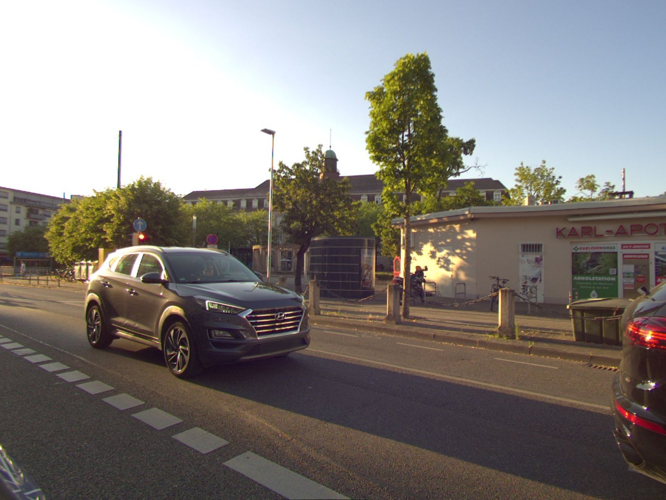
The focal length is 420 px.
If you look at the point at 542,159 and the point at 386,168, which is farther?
the point at 542,159

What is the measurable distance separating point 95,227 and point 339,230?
19.5 meters

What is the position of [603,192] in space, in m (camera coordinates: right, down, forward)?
(24.54, -5.09, 37.95)

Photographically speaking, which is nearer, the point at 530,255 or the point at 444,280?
the point at 530,255

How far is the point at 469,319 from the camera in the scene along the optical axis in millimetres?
11706

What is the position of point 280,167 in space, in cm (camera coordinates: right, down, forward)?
(-282, -433, 2229)

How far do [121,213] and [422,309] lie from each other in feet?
73.3

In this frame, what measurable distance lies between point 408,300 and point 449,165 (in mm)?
4081

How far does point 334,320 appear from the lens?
1152 cm

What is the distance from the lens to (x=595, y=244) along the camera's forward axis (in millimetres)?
16515

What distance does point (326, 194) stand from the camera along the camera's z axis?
942 inches

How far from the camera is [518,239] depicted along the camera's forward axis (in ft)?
58.5

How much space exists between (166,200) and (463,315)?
2405 centimetres

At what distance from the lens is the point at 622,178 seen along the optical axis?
1496 inches

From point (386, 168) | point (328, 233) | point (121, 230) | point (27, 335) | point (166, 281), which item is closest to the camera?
point (166, 281)

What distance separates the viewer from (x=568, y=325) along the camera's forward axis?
420 inches

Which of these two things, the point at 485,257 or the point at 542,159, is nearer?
the point at 485,257

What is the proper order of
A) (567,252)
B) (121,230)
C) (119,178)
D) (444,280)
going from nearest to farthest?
1. (567,252)
2. (444,280)
3. (121,230)
4. (119,178)

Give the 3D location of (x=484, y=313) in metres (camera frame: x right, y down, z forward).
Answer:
(4.80, 1.95, 13.24)

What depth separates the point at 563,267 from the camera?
17.0 metres

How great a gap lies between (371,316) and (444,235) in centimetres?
935

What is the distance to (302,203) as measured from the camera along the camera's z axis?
21141mm

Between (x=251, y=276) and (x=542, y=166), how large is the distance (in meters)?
33.0
